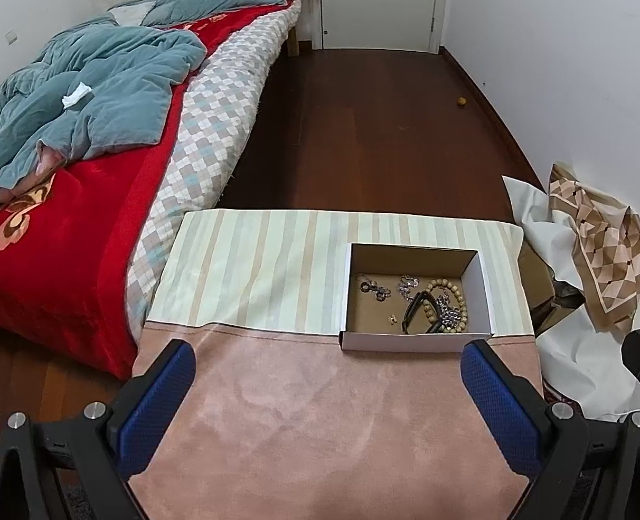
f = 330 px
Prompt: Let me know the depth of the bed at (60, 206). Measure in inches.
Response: It's about 19.5 in away.

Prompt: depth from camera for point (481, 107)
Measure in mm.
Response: Its depth is about 1491 mm.

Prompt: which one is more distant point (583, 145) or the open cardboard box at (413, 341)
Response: Point (583, 145) is further.

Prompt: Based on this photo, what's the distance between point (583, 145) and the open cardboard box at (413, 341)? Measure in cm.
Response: Somewhere around 98.3 cm.

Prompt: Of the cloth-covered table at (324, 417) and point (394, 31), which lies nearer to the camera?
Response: The cloth-covered table at (324, 417) is the nearer one.

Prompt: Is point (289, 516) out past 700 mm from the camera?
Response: No

